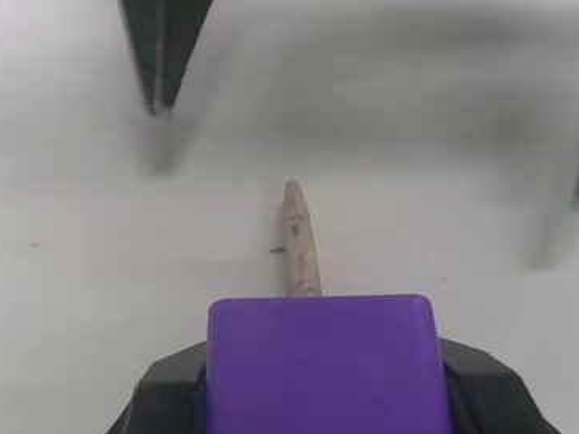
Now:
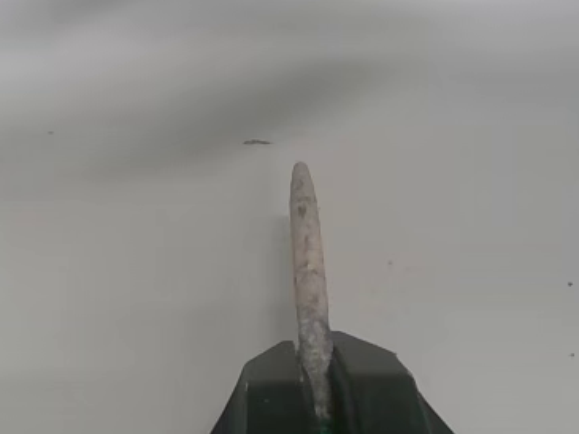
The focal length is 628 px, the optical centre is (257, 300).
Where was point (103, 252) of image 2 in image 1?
[110, 412]
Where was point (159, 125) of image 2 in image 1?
[169, 231]
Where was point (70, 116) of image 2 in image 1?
[59, 222]
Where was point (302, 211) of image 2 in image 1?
moved
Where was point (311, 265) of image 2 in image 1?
moved
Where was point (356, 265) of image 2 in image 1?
hidden
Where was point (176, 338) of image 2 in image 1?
out of view
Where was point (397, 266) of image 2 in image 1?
hidden
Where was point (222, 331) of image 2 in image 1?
out of view
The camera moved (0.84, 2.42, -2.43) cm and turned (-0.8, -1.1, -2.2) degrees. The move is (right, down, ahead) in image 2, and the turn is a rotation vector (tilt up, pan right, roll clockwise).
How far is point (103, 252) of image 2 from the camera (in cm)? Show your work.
In image 1: (110, 412)
Lens distortion: small
Without the rotation = (110, 412) rotated by (0.8, 1.1, 2.2) degrees = (119, 397)
Parallax in y = 397 − 252 = 145 px
Pixels from centre = 397 − 300 = 97 px
Depth = (focal length × move down − pixels from centre × move ahead) / parallax = (628 × 2.42 − 97 × (-2.43)) / 145 = (1519.76 − (-235.71)) / 145 = 1755.47 / 145 = 12.1 cm
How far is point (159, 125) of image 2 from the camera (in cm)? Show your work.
In image 1: (169, 231)
Lens distortion: small
Without the rotation = (169, 231) rotated by (0.8, 1.1, 2.2) degrees = (184, 219)
Parallax in y = 219 − 125 = 94 px
Pixels from centre = 219 − 300 = -81 px
Depth = (focal length × move down − pixels from centre × move ahead) / parallax = (628 × 2.42 − (-81) × (-2.43)) / 94 = (1519.76 − 196.83) / 94 = 1322.93 / 94 = 14.1 cm
